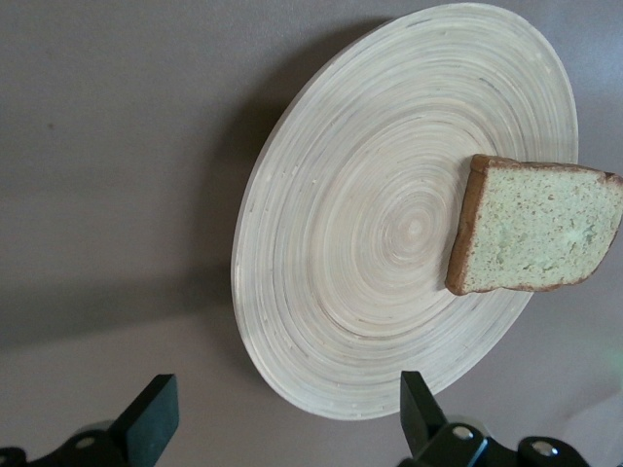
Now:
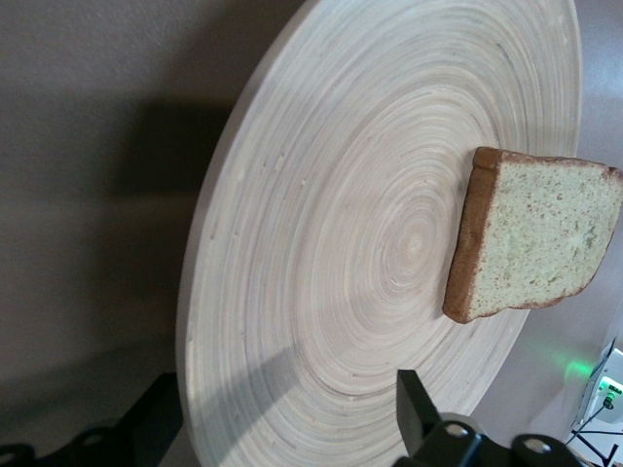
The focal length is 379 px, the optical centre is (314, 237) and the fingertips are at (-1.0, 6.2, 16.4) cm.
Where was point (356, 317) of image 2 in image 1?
[362, 278]
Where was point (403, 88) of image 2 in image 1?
[394, 116]
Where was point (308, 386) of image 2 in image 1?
[320, 318]
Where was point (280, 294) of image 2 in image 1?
[299, 251]
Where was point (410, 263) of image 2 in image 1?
[411, 242]
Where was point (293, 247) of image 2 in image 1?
[308, 222]
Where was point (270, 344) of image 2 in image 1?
[291, 283]
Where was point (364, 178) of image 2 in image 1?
[365, 178]
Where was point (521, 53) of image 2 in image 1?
[505, 82]
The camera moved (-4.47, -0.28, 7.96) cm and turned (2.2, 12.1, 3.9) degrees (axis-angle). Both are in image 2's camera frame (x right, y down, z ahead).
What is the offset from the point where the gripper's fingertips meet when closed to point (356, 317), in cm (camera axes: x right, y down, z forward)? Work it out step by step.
Match in image 1: (362, 278)
Lens distortion: small
Corrected for the turn = (362, 278) rotated by (-2.2, -12.1, -3.9) degrees = (285, 292)
Parallax in x = 285 − 356 = -71 px
Pixels from centre = 285 − 314 = -29 px
Depth = (focal length × move right − pixels from centre × move ahead) ÷ parallax = (379 × (-4.47) − (-29) × 7.96) ÷ (-71) = (-1694.13 − (-230.84)) ÷ (-71) = -1463.29 ÷ (-71) = 20.6 cm
Right of the camera = (x − centre x) × depth ÷ focal length = (356 − 314) × 20.6 ÷ 379 = 2.3 cm
Down from the camera = (y − centre y) × depth ÷ focal length = (317 − 237) × 20.6 ÷ 379 = 4.3 cm
From the fingertips = (right, down, depth) − fingertips = (2.3, 4.3, 20.6) − (-1.0, 6.2, 16.4) = (3.3, -1.9, 4.2) cm
Between the fingers? no
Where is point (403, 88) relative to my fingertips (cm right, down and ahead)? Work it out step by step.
Match in image 1: (394, 116)
Lens distortion: small
Corrected for the turn = (394, 116) rotated by (-2.2, -12.1, -3.9) degrees = (305, 132)
Parallax in x = 305 − 403 = -98 px
Pixels from centre = 305 − 314 = -9 px
Depth = (focal length × move right − pixels from centre × move ahead) ÷ parallax = (379 × (-4.47) − (-9) × 7.96) ÷ (-98) = (-1694.13 − (-71.64)) ÷ (-98) = -1622.49 ÷ (-98) = 16.6 cm
Right of the camera = (x − centre x) × depth ÷ focal length = (403 − 314) × 16.6 ÷ 379 = 3.9 cm
Down from the camera = (y − centre y) × depth ÷ focal length = (88 − 237) × 16.6 ÷ 379 = -6.5 cm
From the fingertips = (right, down, depth) − fingertips = (3.9, -6.5, 16.6) − (-1.0, 6.2, 16.4) = (4.9, -12.7, 0.2) cm
Between the fingers? no
